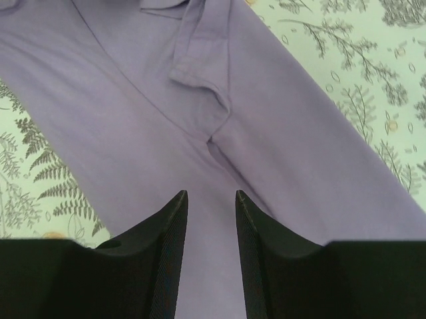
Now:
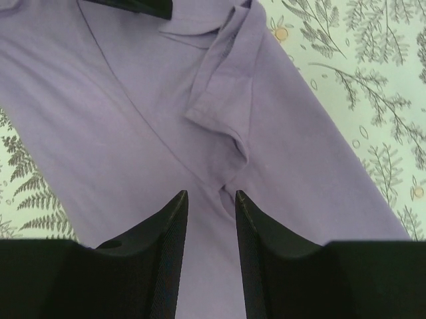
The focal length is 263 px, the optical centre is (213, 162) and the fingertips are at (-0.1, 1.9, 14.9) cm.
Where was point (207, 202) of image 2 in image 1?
[196, 153]
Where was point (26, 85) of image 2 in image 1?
[30, 69]
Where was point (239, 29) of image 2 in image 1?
out of view
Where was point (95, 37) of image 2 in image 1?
[86, 21]
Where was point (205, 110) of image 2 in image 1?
[186, 69]
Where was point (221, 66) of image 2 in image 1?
[197, 30]
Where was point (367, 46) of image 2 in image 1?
out of view
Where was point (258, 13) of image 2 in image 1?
out of view
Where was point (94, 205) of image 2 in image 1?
[99, 168]
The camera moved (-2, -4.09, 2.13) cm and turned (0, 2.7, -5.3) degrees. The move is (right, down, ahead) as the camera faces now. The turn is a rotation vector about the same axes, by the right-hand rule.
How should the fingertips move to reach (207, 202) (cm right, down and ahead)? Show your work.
In image 1: (196, 153)
Lens distortion: small
Without the rotation = (196, 153) rotated by (0, -2.7, 5.3) degrees = (184, 151)
Disparity in y = 151 - 202 = -51 px
Pixels from centre = 151 - 162 = -11 px
Depth = (focal length * move down - pixels from centre * move ahead) / disparity = (263 * (-4.09) - (-11) * 2.13) / (-51) = (-1075.67 - (-23.43)) / (-51) = -1052.24 / (-51) = 20.6 cm
Right of the camera = (x - centre x) * depth / focal length = (207 - 213) * 20.6 / 263 = -0.5 cm
Down from the camera = (y - centre y) * depth / focal length = (202 - 162) * 20.6 / 263 = 3.1 cm
From the fingertips = (right, down, depth) - fingertips = (-0.5, 3.1, 20.6) - (-0.1, 1.9, 14.9) = (-0.4, 1.2, 5.7) cm
Would closing now pinch that exact spot? no
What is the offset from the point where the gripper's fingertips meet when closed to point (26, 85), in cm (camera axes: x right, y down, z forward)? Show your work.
In image 1: (30, 69)
Lens distortion: small
Without the rotation = (30, 69) rotated by (0, -2.7, 5.3) degrees = (21, 48)
Disparity in y = 48 - 85 = -37 px
Pixels from centre = 48 - 162 = -114 px
Depth = (focal length * move down - pixels from centre * move ahead) / disparity = (263 * (-4.09) - (-114) * 2.13) / (-37) = (-1075.67 - (-242.82)) / (-37) = -832.85 / (-37) = 22.5 cm
Right of the camera ~ -16.2 cm
Down from the camera ~ -6.7 cm
From the fingertips = (right, down, depth) - fingertips = (-16.2, -6.7, 22.5) - (-0.1, 1.9, 14.9) = (-16.1, -8.6, 7.6) cm
Would closing now pinch that exact spot? no
